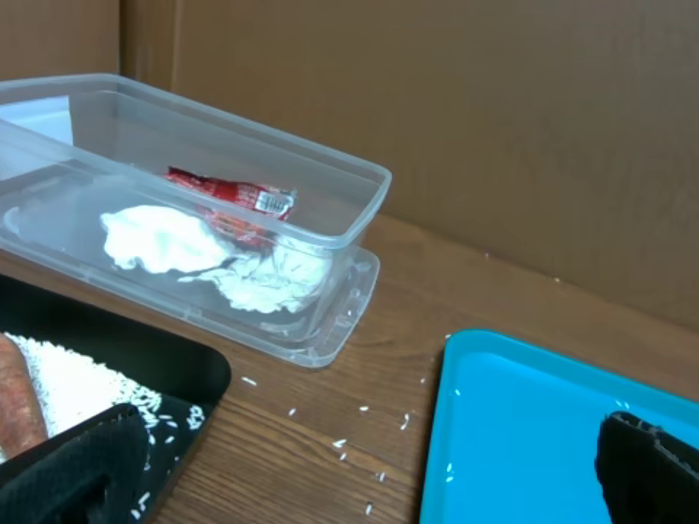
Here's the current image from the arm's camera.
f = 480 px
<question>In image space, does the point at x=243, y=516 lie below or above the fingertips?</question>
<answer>below</answer>
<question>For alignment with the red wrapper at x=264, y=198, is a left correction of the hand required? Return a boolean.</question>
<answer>true</answer>
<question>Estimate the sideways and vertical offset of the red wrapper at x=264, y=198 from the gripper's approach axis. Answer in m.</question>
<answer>left by 0.104m, then down by 0.069m</answer>
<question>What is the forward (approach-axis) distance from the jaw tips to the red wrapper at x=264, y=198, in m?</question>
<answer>around 0.356m</answer>
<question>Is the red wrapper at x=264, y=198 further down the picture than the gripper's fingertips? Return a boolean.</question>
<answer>false</answer>
